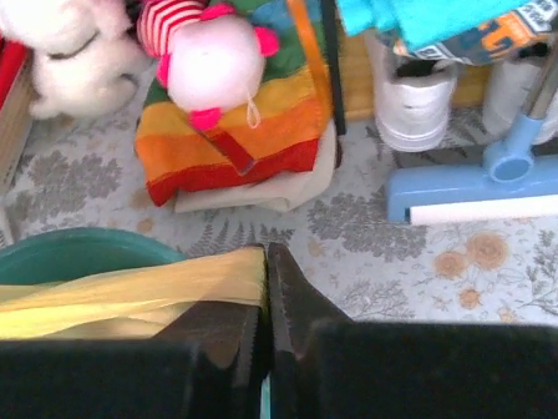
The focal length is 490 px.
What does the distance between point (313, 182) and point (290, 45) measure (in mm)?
178

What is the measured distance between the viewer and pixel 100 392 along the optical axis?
0.106ft

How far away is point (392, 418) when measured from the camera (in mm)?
32

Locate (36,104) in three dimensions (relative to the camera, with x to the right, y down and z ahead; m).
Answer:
(-0.324, -0.141, 0.630)

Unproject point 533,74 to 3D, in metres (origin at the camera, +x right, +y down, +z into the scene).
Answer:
(0.219, -0.116, 0.415)

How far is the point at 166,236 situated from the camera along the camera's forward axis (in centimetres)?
58.1

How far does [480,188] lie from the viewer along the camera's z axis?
0.470 meters

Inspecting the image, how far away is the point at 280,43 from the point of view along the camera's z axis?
0.582 metres

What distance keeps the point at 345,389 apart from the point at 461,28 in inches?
14.05

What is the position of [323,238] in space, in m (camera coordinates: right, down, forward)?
(0.049, 0.032, 0.544)

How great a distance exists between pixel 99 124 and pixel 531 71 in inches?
21.00

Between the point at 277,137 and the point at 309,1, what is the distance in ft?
0.590

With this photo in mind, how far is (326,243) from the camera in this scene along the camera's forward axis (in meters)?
0.541

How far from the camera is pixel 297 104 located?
0.554 metres

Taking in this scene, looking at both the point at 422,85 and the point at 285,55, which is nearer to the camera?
the point at 422,85

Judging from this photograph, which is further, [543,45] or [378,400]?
[543,45]

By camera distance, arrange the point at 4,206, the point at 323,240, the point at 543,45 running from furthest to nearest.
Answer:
the point at 4,206
the point at 323,240
the point at 543,45

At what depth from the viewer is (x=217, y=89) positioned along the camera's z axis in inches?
21.21

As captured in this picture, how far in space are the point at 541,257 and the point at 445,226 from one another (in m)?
0.096

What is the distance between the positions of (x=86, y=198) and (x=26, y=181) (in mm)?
103

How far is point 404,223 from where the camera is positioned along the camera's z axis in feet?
1.746

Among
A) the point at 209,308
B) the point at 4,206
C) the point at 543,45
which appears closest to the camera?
the point at 209,308

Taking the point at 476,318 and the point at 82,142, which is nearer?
the point at 476,318
